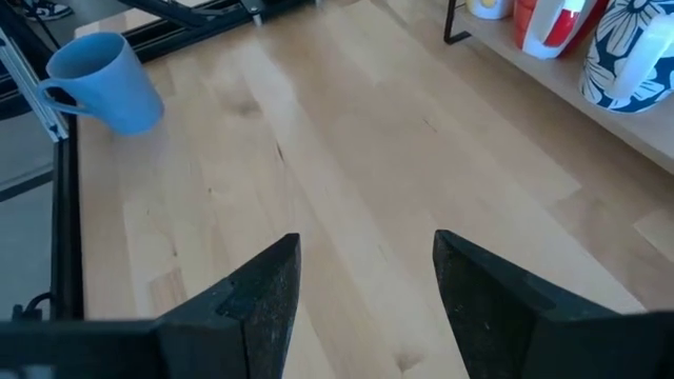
How far are you from the glossy blue floral mug seen at (628,68)? Measure from the fingertips. I need it in mm. A rough figure will do. Digits only.
Answer:
298
